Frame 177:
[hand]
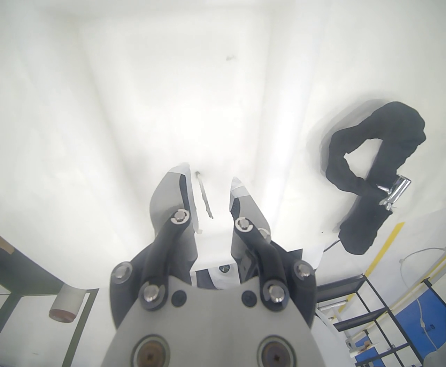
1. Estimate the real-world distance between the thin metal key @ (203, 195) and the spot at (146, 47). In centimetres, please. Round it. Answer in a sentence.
Between the thin metal key @ (203, 195) and the spot at (146, 47), the distance is 13 cm.
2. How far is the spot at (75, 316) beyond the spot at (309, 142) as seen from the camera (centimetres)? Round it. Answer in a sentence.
Taking the spot at (309, 142) as the reference, the spot at (75, 316) is farther away by 30 cm.
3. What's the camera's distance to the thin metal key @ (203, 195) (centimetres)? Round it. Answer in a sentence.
Measured from the camera, the thin metal key @ (203, 195) is 17 cm away.
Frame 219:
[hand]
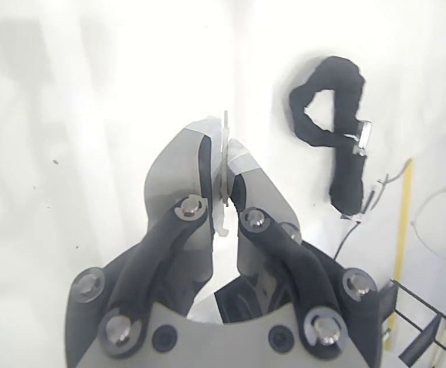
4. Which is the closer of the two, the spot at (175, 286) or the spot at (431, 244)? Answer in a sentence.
The nearer to the camera, of the spot at (175, 286) and the spot at (431, 244), is the spot at (175, 286).
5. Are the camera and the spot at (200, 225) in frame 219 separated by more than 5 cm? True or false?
True
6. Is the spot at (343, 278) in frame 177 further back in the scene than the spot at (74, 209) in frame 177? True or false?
True
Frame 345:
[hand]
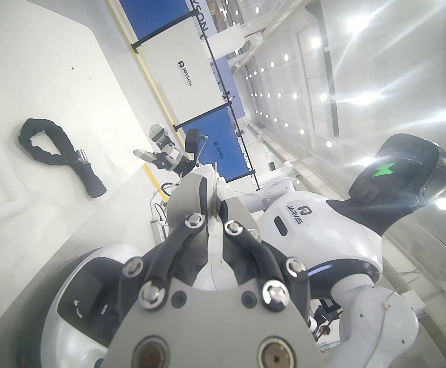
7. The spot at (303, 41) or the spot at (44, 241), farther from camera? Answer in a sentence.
Between the spot at (303, 41) and the spot at (44, 241), the object deeper in the scene is the spot at (303, 41).
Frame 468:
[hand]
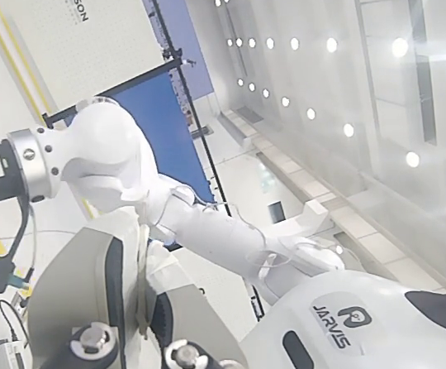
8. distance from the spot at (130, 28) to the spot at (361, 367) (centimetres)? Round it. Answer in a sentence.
Measured in 3D, the distance from the spot at (130, 28) to the spot at (361, 367) is 307 cm.
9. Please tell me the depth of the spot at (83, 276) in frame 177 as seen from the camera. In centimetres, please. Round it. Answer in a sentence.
From the lens, the spot at (83, 276) in frame 177 is about 27 cm away.
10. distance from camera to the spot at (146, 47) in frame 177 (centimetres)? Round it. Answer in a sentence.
Seen from the camera, the spot at (146, 47) in frame 177 lies at a depth of 11 cm.
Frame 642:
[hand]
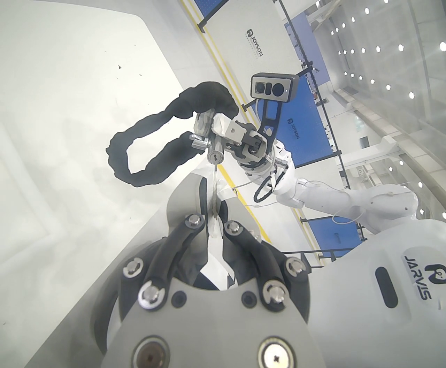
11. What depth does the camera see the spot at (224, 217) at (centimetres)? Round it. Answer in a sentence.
The spot at (224, 217) lies at roughly 11 cm from the camera.
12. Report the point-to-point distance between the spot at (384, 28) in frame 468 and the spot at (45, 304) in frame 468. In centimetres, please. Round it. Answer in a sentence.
The spot at (45, 304) in frame 468 lies at a distance from the spot at (384, 28) in frame 468 of about 636 cm.
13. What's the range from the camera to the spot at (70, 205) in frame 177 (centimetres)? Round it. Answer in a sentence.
The spot at (70, 205) in frame 177 has a depth from the camera of 18 cm.
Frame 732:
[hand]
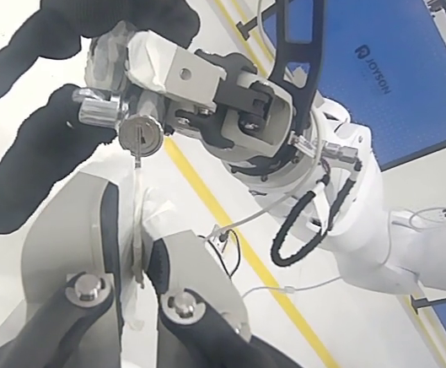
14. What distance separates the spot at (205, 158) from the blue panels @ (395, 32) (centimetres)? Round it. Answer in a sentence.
Measured point to point, the spot at (205, 158) and the blue panels @ (395, 32) are 169 cm apart.
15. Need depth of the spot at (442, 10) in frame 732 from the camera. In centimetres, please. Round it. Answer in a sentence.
The camera's distance to the spot at (442, 10) in frame 732 comes out to 279 cm.
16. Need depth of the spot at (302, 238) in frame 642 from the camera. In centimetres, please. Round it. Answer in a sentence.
The depth of the spot at (302, 238) in frame 642 is 383 cm.
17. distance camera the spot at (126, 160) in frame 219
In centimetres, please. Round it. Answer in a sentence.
The image puts the spot at (126, 160) in frame 219 at a depth of 23 cm.
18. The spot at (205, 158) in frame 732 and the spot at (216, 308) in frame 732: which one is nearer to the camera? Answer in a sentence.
For the spot at (205, 158) in frame 732 versus the spot at (216, 308) in frame 732, closer to the camera is the spot at (216, 308) in frame 732.
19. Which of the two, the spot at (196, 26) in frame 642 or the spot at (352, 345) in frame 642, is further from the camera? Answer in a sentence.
Comparing the spot at (196, 26) in frame 642 with the spot at (352, 345) in frame 642, the object at greater depth is the spot at (196, 26) in frame 642.
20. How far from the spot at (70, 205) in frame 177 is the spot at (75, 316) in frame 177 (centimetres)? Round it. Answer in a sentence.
From the spot at (75, 316) in frame 177 to the spot at (70, 205) in frame 177 it is 56 cm.
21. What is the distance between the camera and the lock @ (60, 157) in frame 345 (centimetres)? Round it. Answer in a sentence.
The image puts the lock @ (60, 157) in frame 345 at a depth of 37 cm.
